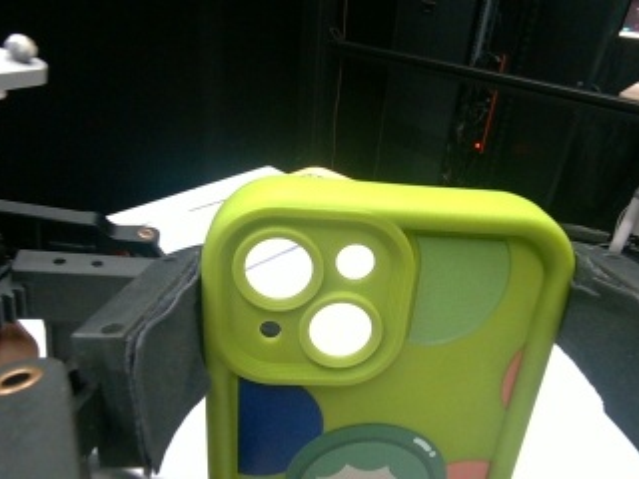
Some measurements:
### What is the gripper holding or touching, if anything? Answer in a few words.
A phone case

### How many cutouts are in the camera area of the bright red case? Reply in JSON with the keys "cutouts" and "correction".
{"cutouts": 4, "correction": "The case is lime green, not bright red."}

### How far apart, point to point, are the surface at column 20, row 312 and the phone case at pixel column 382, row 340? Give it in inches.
4.4 inches

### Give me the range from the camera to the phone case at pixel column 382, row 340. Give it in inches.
3.4 inches

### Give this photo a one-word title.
Grasped

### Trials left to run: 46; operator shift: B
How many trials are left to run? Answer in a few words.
46 trials

